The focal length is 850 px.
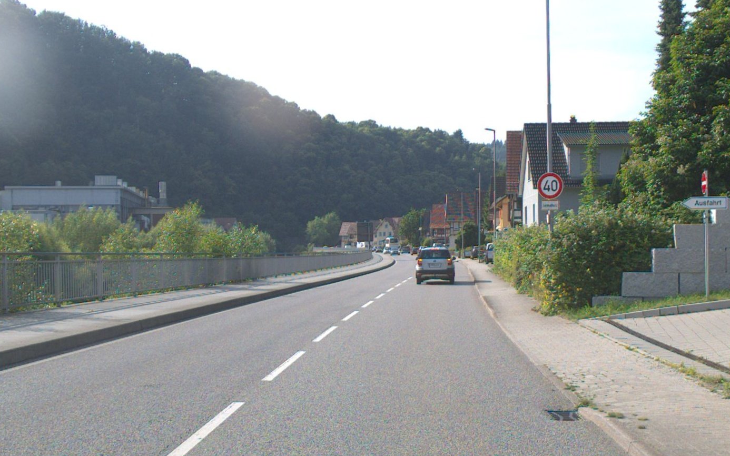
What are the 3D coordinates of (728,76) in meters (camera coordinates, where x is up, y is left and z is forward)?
(3.65, -9.11, 20.95)

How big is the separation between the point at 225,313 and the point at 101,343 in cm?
716

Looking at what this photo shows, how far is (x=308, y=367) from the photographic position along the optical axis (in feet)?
37.0

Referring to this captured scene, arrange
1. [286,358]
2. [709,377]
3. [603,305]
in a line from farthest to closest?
[603,305]
[286,358]
[709,377]

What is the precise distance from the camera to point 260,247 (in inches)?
1510

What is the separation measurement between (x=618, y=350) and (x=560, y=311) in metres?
6.63

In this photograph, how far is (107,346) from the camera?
14.1 meters

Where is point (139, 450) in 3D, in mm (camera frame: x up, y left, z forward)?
(-1614, 1710, 6532)

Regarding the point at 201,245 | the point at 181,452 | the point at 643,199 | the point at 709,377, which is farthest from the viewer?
the point at 201,245

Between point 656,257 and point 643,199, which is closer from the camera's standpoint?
point 656,257

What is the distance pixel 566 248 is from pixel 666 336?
562cm

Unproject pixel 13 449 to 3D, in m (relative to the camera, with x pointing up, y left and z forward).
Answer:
(-1.61, 2.67, 6.62)

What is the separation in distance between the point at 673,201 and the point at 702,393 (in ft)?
43.4

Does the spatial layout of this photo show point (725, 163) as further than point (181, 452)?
Yes

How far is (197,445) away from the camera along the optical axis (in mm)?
6731

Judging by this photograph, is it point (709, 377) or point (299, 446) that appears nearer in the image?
point (299, 446)

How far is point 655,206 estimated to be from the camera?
18.7m

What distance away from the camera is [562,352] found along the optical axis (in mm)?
12540

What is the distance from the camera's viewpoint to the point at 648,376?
9486 mm

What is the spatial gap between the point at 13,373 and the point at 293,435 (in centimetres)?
538

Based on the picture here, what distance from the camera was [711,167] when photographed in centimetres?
2014

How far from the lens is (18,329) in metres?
14.7

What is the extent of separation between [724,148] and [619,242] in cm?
374
